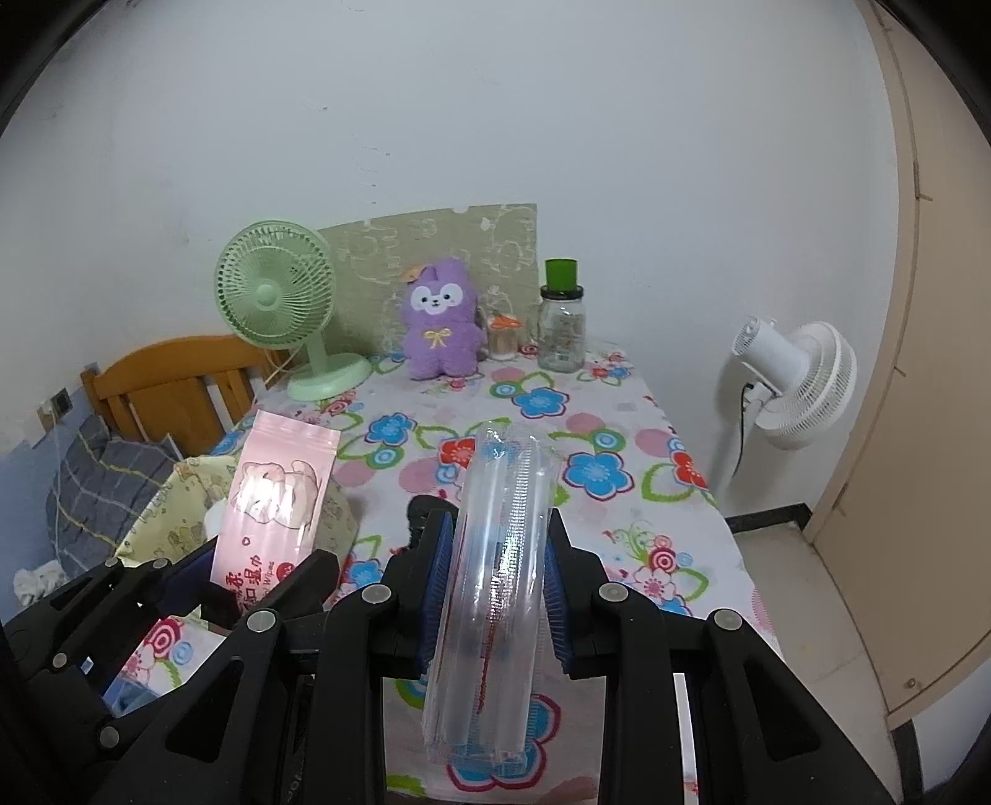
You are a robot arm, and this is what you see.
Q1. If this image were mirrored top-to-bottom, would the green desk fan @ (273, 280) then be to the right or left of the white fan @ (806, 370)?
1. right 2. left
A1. 2

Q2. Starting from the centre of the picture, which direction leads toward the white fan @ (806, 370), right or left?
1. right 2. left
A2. 1

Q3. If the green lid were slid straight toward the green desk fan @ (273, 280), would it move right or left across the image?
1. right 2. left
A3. 2

